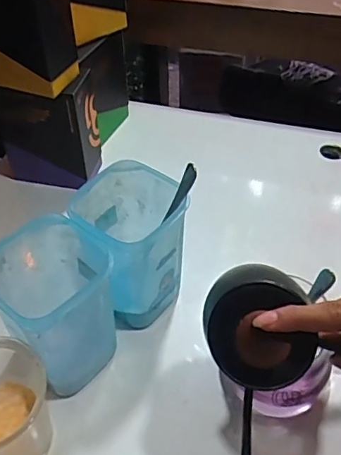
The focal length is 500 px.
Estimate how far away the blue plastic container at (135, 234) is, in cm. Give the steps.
Edges: (132, 160), (133, 329)
True size ~ 17.7 cm
Size in the image = sqrt((133 - 132)**2 + (329 - 160)**2) = 169 px
Distance from the camera = focal length * true size / size in the image = 500 * 17.7 / 169 = 52.4 cm
